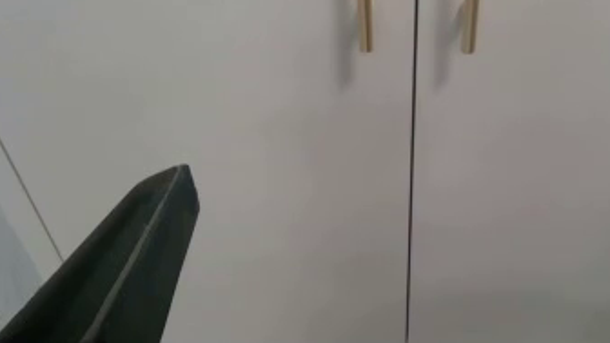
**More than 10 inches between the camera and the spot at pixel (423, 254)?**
Yes

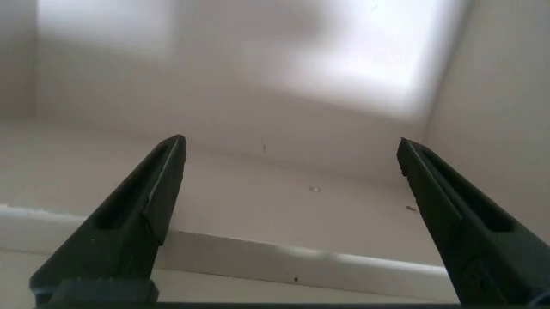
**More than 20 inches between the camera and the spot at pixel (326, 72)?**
No

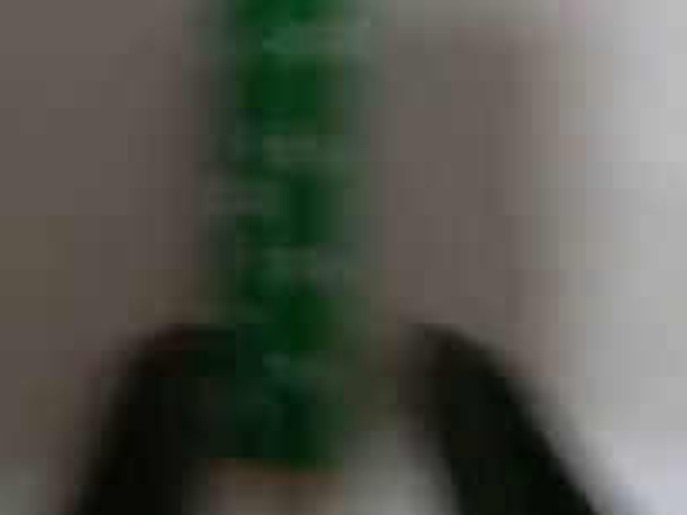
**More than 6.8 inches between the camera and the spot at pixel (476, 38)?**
No

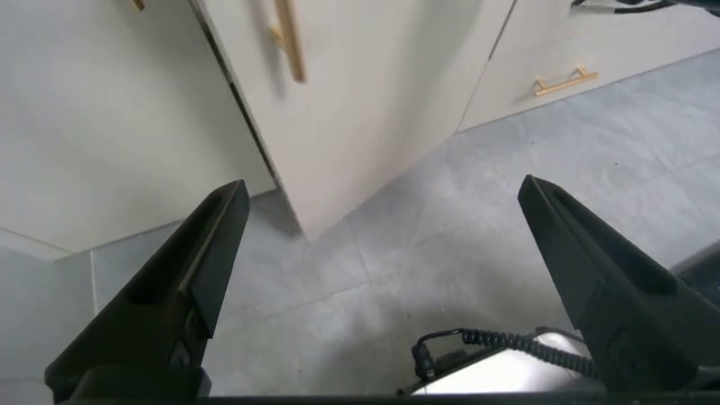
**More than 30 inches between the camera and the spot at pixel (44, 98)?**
No

